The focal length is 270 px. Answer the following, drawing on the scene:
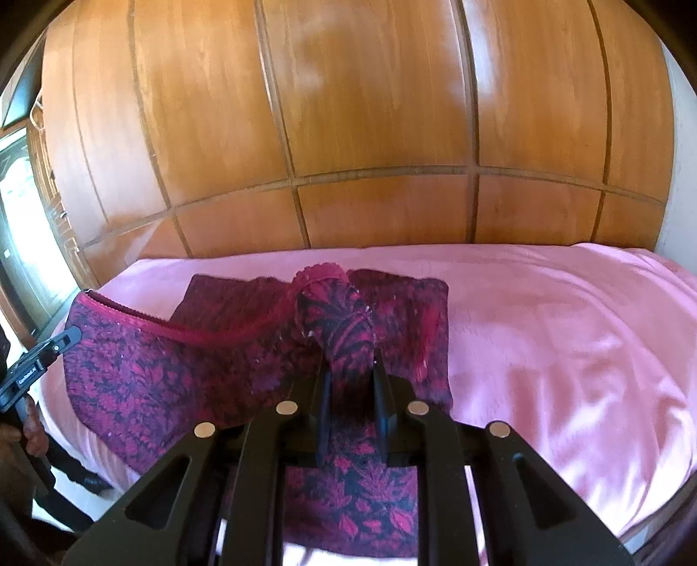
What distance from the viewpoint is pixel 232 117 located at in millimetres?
437

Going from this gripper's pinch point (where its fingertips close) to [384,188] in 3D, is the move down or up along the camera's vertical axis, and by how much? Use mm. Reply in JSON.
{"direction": "up", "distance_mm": 233}

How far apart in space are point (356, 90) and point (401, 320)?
408 millimetres

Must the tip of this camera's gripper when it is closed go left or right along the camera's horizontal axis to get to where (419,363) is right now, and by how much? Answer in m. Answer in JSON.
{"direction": "right", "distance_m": 0.067}

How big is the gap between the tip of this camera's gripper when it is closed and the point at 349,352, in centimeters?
2.5

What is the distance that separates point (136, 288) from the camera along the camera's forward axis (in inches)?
21.54

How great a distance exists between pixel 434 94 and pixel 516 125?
0.168m

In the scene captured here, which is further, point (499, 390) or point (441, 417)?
point (499, 390)

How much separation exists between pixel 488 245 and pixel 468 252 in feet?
0.211

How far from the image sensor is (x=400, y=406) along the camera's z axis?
0.267 ft

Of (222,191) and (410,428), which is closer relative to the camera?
(410,428)

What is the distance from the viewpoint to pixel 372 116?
414mm

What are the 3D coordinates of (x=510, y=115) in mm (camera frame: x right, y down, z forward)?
(303, -325, 353)

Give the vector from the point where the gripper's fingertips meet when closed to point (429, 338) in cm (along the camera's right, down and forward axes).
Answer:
(8.2, 1.3, 13.0)

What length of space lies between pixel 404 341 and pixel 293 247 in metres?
0.409

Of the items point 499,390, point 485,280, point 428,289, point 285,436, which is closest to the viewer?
point 285,436

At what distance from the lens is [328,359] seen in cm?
10.6

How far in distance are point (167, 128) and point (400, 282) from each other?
2.094 feet

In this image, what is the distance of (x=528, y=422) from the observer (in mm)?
194

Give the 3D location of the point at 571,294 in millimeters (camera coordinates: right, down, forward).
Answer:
(371, 8, 329)

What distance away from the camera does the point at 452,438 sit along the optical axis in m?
0.062

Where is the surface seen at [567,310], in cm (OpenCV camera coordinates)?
(33.0, 3.2, 30.1)

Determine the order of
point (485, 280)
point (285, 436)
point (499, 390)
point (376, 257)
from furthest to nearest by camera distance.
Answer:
point (376, 257), point (485, 280), point (499, 390), point (285, 436)

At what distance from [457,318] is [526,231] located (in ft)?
1.085

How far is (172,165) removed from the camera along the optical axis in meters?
0.510

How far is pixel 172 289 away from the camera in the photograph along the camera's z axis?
50.5 cm
